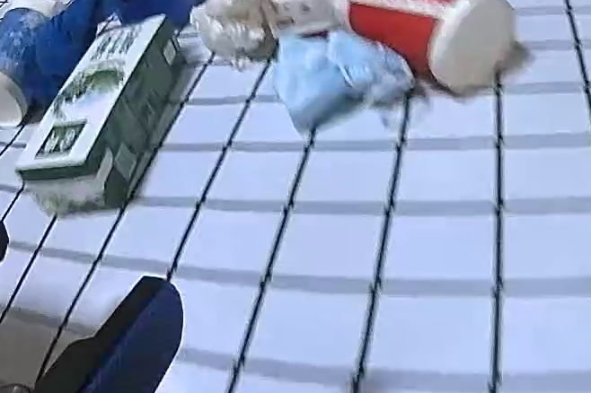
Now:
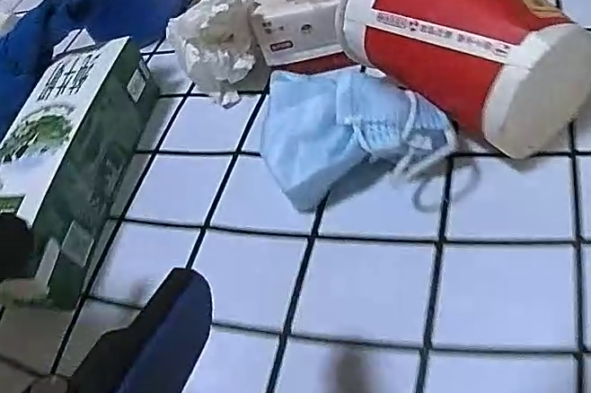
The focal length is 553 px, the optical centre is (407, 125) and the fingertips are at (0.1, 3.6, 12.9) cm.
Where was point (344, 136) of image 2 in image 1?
[333, 73]
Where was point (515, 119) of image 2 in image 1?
[451, 57]
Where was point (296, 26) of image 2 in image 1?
[297, 7]
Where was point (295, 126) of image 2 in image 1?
[297, 69]
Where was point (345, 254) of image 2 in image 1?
[332, 158]
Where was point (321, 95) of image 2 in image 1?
[317, 49]
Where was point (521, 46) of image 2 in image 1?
[455, 6]
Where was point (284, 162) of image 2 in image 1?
[289, 90]
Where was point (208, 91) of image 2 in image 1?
[227, 58]
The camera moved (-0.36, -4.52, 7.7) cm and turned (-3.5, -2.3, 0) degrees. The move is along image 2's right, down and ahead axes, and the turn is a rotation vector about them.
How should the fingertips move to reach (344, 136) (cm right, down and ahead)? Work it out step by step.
Match in image 1: (333, 73)
Lens distortion: small
With the camera's turn undone = (333, 73) rotated by (3.5, 2.3, 0) degrees = (355, 39)
Disparity in y = 39 − 136 = -97 px
Pixels from centre = 39 − 125 = -86 px
Depth = (focal length × move down − pixels from centre × move ahead) ÷ disparity = (553 × (-4.52) − (-86) × 7.7) ÷ (-97) = (-2499.56 − (-662.2)) ÷ (-97) = -1837.36 ÷ (-97) = 18.9 cm
Right of the camera = (x − centre x) × depth ÷ focal length = (344 − 407) × 18.9 ÷ 553 = -2.2 cm
Down from the camera = (y − centre y) × depth ÷ focal length = (136 − 125) × 18.9 ÷ 553 = 0.4 cm
Offset = (right, down, depth) − fingertips = (-2.2, 0.4, 18.9) − (0.1, 3.6, 12.9) = (-2.3, -3.2, 6.0) cm
Between the fingers? no
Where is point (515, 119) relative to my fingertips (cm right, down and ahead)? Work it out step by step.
Match in image 1: (451, 57)
Lens distortion: small
With the camera's turn undone = (451, 57) rotated by (3.5, 2.3, 0) degrees = (474, 22)
Disparity in y = 22 − 119 = -97 px
Pixels from centre = 22 − 125 = -103 px
Depth = (focal length × move down − pixels from centre × move ahead) ÷ disparity = (553 × (-4.52) − (-103) × 7.7) ÷ (-97) = (-2499.56 − (-793.1)) ÷ (-97) = -1706.46 ÷ (-97) = 17.6 cm
Right of the camera = (x − centre x) × depth ÷ focal length = (515 − 407) × 17.6 ÷ 553 = 3.4 cm
Down from the camera = (y − centre y) × depth ÷ focal length = (119 − 125) × 17.6 ÷ 553 = -0.2 cm
Offset = (right, down, depth) − fingertips = (3.4, -0.2, 17.6) − (0.1, 3.6, 12.9) = (3.3, -3.8, 4.7) cm
Between the fingers? no
